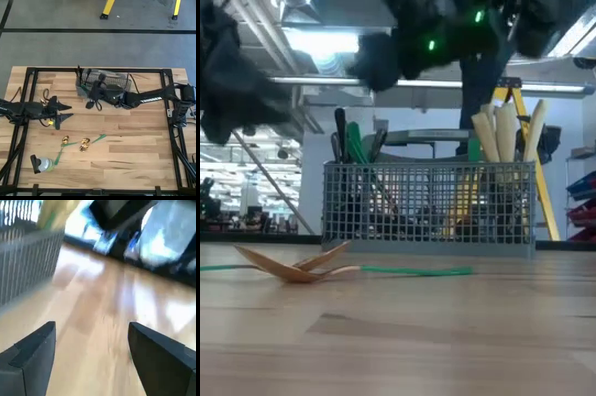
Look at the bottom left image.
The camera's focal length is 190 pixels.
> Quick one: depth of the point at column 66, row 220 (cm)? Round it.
roughly 35 centimetres
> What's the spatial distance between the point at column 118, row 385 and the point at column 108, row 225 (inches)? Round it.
roughly 9 inches
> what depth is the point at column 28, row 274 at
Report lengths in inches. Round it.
roughly 13 inches
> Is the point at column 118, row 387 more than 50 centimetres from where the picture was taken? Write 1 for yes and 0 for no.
0
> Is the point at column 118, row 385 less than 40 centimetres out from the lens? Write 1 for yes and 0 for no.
1
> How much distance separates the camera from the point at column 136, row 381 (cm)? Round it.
roughly 30 centimetres
